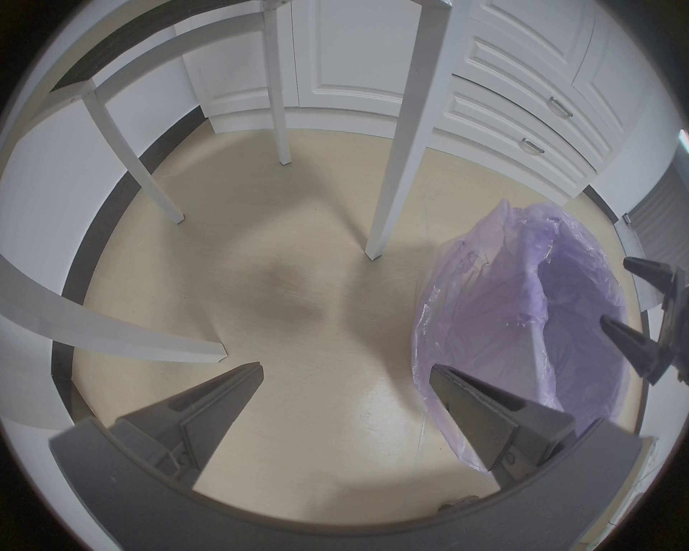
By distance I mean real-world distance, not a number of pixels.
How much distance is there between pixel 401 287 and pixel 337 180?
1.014ft

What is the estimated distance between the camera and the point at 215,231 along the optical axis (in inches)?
14.45

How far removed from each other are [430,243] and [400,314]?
17.4cm

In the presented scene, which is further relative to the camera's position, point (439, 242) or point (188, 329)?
point (439, 242)

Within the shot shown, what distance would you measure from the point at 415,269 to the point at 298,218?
26.3cm

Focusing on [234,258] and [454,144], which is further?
[454,144]

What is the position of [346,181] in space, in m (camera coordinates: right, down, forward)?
(0.007, -0.240, 0.440)

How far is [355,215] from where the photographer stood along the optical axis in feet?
1.295

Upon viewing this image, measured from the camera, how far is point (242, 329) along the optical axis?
29.0 centimetres

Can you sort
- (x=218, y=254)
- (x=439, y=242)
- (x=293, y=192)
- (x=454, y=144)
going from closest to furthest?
(x=218, y=254), (x=439, y=242), (x=293, y=192), (x=454, y=144)

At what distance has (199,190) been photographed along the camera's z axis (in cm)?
42.2

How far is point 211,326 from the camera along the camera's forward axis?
28.8 centimetres

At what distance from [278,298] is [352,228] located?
0.665 feet

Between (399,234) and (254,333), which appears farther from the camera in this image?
(399,234)

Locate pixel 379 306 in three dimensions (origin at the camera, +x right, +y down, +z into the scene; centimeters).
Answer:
(6.2, 5.2, 31.8)

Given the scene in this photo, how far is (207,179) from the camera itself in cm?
43.9

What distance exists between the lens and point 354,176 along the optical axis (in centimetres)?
44.9

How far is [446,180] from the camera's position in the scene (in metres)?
0.473

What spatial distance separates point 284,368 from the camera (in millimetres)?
270

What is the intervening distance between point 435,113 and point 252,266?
358 mm

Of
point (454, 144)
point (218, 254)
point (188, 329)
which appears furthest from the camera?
point (454, 144)

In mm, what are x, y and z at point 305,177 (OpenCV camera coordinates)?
(-99, -254, 441)

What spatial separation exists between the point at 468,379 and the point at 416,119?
186 millimetres
